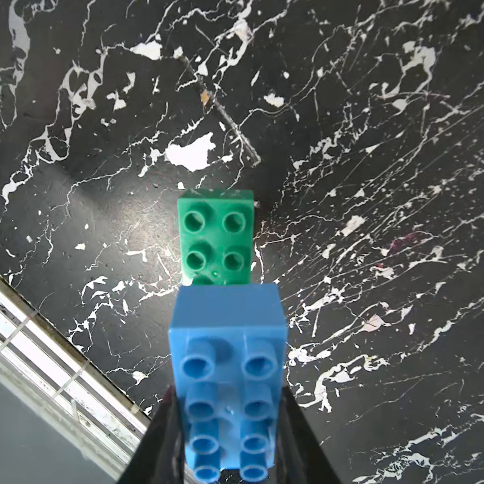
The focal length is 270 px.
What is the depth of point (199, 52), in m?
0.198
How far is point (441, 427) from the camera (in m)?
0.282
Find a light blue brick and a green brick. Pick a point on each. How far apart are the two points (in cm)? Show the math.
Light blue brick: pixel (229, 326), depth: about 7.1 cm
Green brick: pixel (216, 214), depth: about 11.2 cm
Offset in the image plane: about 3.2 cm
Depth offset = 11.2 - 7.1 = 4.1 cm
Straight-line distance = sqrt(offset in the image plane^2 + depth offset^2) = sqrt(3.2^2 + 4.1^2) = 5.2 cm
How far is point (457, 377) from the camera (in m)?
0.263
